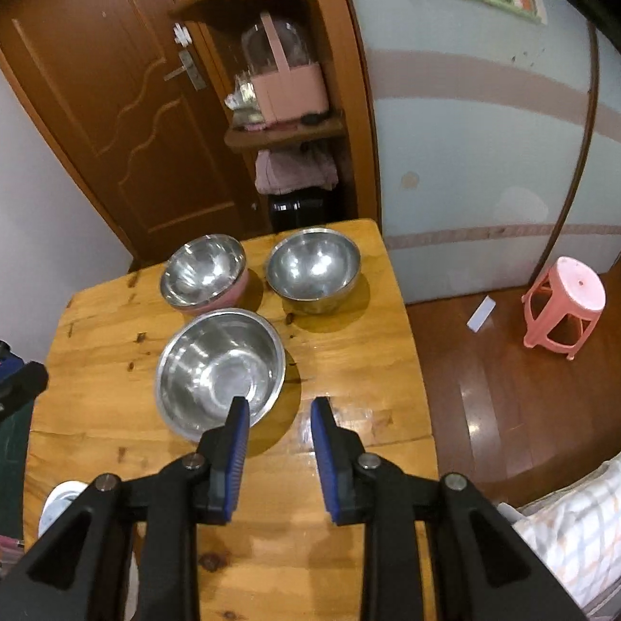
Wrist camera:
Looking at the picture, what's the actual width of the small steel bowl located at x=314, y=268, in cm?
11.0
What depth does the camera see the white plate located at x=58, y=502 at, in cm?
27.7
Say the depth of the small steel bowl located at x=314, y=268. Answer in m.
0.352
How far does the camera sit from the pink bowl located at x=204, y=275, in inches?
15.4
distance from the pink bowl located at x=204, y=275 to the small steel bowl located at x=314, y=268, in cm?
15.2
